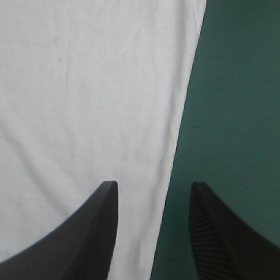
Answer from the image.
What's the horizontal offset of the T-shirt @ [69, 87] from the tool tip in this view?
I'd say 89 millimeters to the left.

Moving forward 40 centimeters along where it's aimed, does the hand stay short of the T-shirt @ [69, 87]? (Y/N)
N.

